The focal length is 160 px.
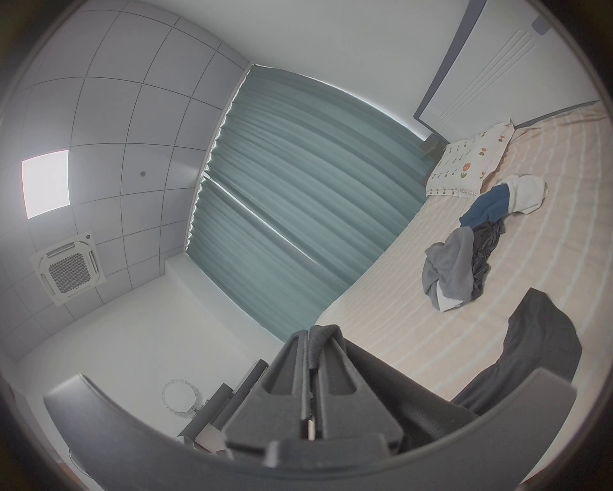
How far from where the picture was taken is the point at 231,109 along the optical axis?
1.69 metres

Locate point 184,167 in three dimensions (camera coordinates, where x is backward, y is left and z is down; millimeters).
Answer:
(-1806, 1646, -1056)

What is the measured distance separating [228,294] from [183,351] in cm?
121.6

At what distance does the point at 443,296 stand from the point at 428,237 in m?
0.49

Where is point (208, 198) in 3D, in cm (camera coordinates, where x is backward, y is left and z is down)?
(-224.1, 148.9, -72.2)

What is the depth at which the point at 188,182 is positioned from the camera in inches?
79.36

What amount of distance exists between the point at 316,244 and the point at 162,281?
2927 mm

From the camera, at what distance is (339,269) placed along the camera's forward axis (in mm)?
1855

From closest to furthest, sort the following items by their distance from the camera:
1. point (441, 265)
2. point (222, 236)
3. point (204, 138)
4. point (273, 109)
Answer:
point (441, 265) < point (273, 109) < point (204, 138) < point (222, 236)

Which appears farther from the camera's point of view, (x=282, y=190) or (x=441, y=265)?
(x=282, y=190)

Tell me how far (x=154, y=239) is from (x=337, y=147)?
2.86 meters

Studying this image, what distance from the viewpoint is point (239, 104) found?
1.64m

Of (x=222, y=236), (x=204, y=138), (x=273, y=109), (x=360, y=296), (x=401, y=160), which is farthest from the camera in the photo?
(x=222, y=236)

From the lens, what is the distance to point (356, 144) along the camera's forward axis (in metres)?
1.41

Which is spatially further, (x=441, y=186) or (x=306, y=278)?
(x=306, y=278)

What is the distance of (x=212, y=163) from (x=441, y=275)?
2.71m

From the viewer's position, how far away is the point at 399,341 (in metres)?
0.48

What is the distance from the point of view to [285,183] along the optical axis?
5.808 ft

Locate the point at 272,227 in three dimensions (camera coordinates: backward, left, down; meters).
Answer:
(-1.978, 0.404, -0.219)

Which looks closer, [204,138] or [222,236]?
[204,138]

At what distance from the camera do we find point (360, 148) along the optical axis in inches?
55.66

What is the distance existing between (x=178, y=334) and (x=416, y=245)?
10.539ft

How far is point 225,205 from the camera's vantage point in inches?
84.73
